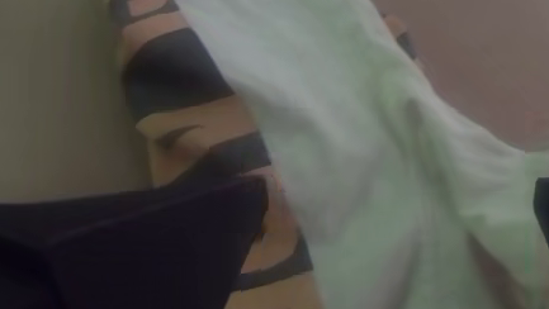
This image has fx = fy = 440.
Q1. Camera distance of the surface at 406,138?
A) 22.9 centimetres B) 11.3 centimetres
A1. A

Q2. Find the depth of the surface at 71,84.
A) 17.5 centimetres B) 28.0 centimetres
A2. B

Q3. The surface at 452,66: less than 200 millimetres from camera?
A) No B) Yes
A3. A

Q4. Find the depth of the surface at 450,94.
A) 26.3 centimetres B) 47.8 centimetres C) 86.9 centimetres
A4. A

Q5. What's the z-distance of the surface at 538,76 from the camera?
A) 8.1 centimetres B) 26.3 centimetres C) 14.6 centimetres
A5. B

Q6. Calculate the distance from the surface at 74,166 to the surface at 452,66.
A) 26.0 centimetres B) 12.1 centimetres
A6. A

